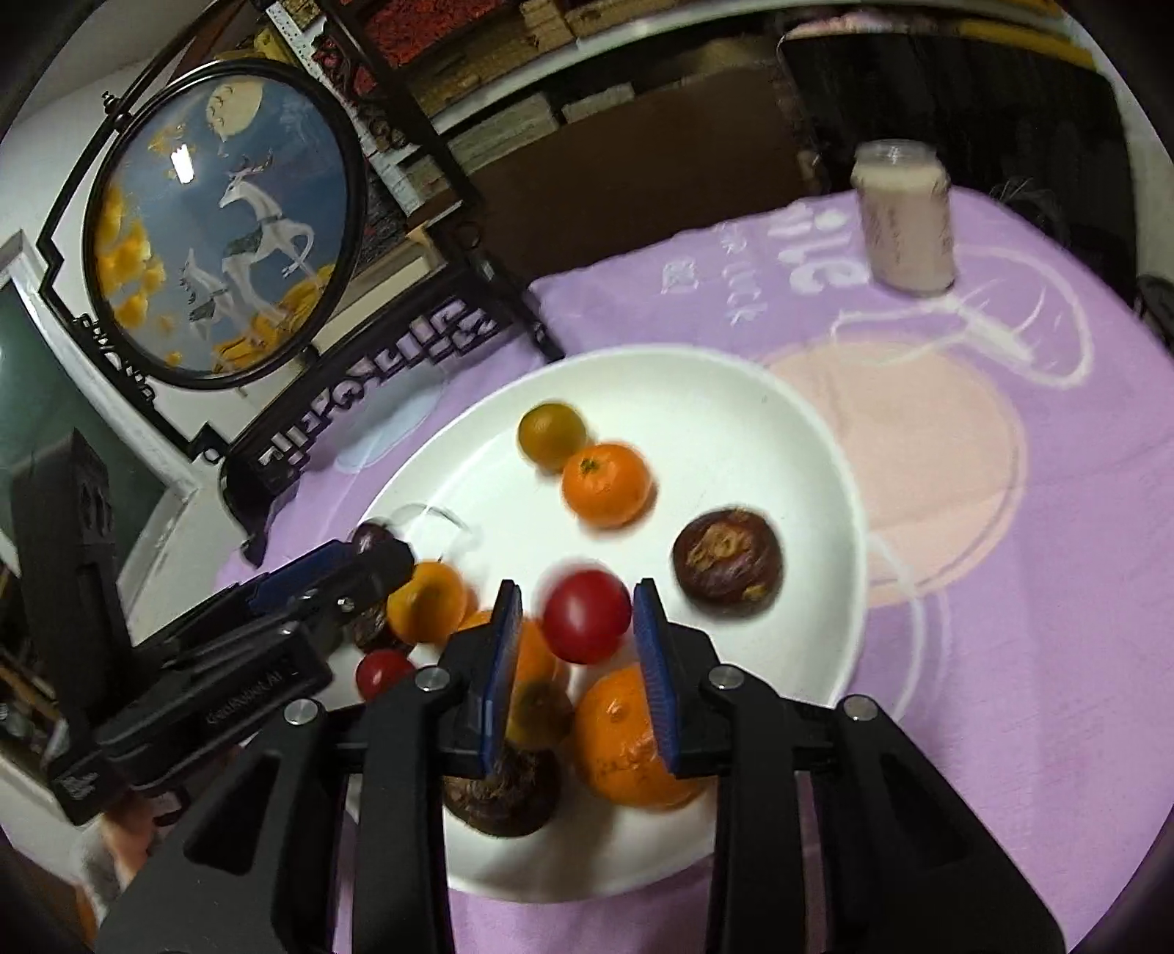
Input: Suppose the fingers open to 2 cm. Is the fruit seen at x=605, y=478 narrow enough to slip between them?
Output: No.
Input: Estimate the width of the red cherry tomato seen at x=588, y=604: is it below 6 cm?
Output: Yes.
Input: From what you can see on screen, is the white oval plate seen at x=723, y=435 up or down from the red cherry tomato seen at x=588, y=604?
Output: Up.
